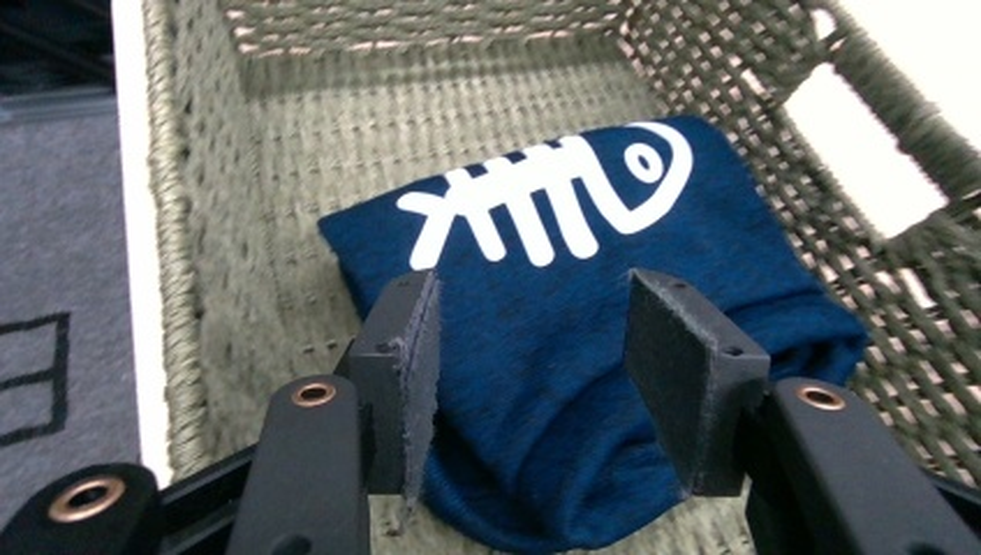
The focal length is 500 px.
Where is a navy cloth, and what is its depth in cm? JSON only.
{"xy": [533, 225], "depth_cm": 21.4}
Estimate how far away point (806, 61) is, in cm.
22.5
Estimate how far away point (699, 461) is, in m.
0.077
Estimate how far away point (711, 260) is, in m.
0.218
